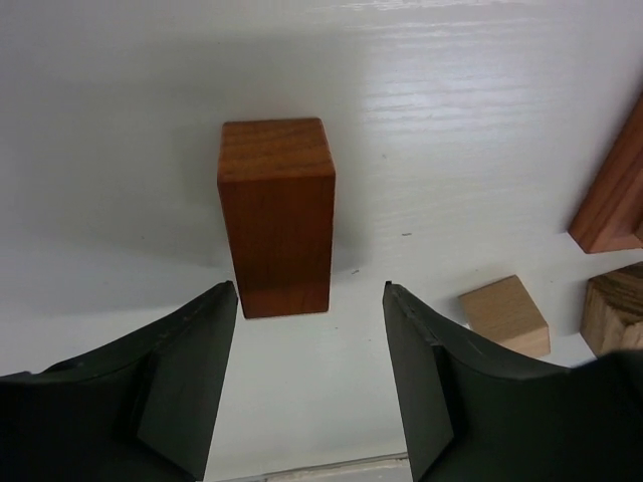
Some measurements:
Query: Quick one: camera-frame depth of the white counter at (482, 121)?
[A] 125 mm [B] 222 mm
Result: A
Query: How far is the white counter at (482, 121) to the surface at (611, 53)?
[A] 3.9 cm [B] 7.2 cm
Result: A
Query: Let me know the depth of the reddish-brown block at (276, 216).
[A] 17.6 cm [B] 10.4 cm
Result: B
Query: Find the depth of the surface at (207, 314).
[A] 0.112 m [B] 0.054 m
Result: A
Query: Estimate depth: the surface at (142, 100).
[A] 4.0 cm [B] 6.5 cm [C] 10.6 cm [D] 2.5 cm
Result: C
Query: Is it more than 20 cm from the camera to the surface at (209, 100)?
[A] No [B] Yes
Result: A
